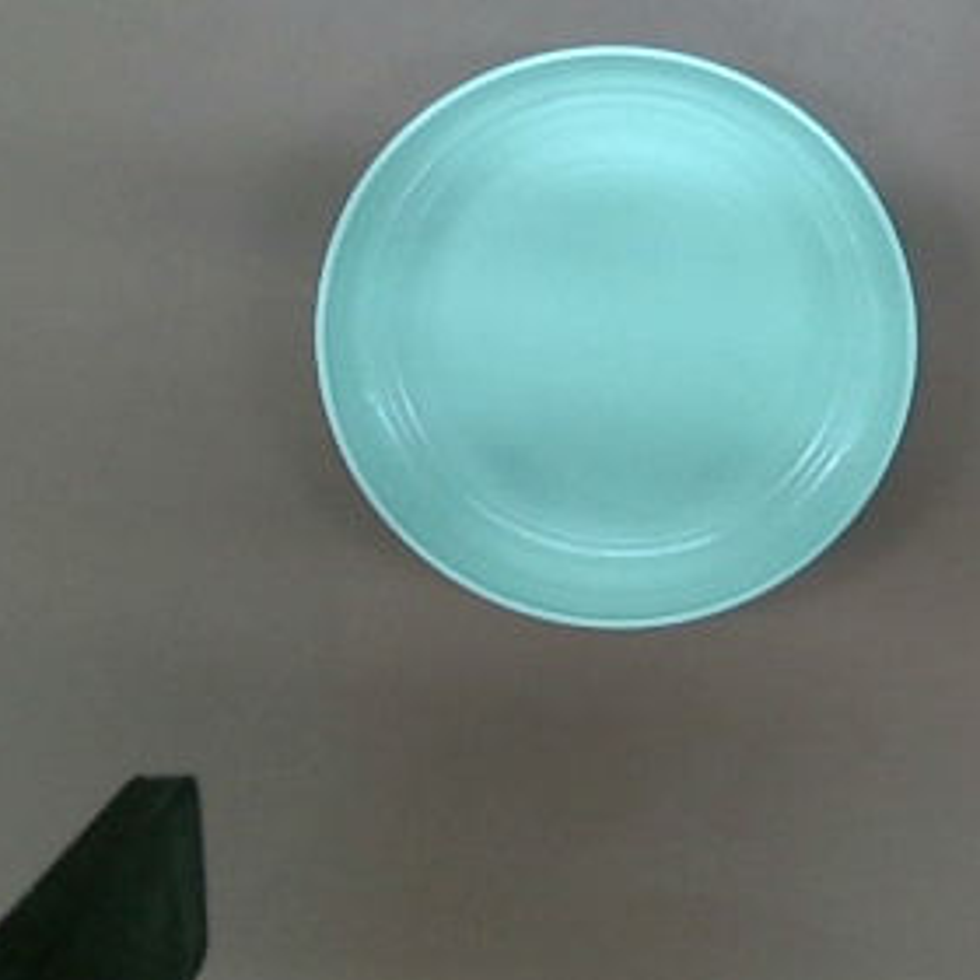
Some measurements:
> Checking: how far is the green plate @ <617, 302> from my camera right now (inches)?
From the lens, the green plate @ <617, 302> is about 18.4 inches away.
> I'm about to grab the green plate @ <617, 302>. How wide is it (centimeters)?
The breadth of the green plate @ <617, 302> is about 19.8 centimeters.
